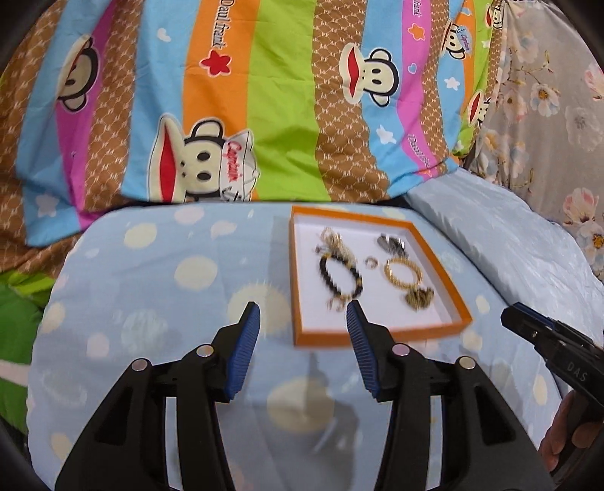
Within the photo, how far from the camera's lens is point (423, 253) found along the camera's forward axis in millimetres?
324

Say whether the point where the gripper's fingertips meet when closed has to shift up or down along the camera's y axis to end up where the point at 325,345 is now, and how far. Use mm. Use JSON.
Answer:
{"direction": "down", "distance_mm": 55}

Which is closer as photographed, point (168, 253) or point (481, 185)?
point (168, 253)

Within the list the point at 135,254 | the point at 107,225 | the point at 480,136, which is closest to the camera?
the point at 135,254

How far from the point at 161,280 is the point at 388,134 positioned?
0.59 meters

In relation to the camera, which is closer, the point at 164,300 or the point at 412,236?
the point at 164,300

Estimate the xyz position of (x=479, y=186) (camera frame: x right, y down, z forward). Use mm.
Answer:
(686, -227, 679)

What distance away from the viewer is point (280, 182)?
0.45 metres

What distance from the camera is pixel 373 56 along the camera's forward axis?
457 mm

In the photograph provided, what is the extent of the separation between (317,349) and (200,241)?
0.20 metres

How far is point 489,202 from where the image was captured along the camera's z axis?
1.908 feet

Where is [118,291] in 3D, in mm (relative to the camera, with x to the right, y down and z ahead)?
(-201, 51, 192)

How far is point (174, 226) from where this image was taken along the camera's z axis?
0.957ft

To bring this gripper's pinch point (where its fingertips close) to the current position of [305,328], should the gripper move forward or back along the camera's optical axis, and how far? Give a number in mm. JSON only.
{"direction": "forward", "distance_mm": 83}

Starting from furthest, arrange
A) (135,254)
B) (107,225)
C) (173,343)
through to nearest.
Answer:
1. (107,225)
2. (135,254)
3. (173,343)

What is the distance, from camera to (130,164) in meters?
0.33

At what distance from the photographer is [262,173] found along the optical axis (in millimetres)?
443

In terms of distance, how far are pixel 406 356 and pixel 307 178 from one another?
43.8 cm

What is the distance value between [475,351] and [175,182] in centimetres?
52.9

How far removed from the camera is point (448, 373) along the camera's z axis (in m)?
0.06

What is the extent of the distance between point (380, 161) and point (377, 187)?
0.274 ft

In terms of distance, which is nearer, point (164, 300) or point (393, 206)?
point (164, 300)

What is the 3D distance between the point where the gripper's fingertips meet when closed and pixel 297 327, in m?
0.07

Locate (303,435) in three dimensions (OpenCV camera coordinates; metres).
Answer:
(0.001, 0.144, 0.133)

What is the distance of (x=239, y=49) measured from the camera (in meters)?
0.34

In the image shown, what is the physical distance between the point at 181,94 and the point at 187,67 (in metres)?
0.06

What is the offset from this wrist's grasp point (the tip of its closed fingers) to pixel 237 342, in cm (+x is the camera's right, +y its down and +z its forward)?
(-2.5, 0.3, -4.8)
